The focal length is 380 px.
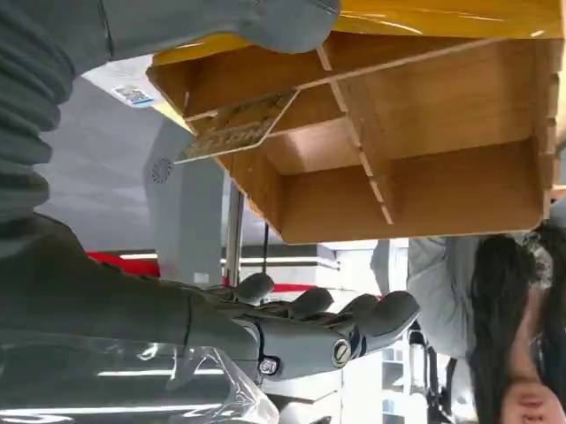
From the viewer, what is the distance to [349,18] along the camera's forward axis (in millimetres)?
163

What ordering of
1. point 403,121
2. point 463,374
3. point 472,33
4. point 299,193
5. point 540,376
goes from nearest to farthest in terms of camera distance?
1. point 472,33
2. point 403,121
3. point 299,193
4. point 540,376
5. point 463,374

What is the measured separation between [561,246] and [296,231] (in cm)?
75.4

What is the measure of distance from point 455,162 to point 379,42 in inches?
4.89

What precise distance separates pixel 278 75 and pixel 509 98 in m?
0.142

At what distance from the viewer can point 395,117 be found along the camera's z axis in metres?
0.255

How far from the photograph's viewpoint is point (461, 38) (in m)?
0.160

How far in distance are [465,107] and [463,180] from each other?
51mm

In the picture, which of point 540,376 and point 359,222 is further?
point 540,376

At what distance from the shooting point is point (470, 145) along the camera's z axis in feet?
0.854

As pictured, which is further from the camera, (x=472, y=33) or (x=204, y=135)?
(x=204, y=135)

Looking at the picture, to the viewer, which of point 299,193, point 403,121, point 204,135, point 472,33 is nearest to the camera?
point 472,33

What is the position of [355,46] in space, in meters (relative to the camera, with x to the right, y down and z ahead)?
(0.035, -0.080, 0.183)

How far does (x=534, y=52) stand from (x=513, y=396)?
71.3 cm

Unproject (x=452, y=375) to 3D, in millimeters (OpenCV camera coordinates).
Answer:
(762, 738, 1666)

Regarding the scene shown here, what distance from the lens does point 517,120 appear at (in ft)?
0.773

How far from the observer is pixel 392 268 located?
11.836 feet

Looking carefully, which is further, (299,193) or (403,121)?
(299,193)

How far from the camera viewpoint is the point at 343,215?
11.62 inches

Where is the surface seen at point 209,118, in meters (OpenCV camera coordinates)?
(-0.046, -0.059, 0.243)

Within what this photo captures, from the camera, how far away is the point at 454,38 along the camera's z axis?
0.162 m

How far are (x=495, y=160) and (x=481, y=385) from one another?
0.665 m

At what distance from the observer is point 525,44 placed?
19.7cm
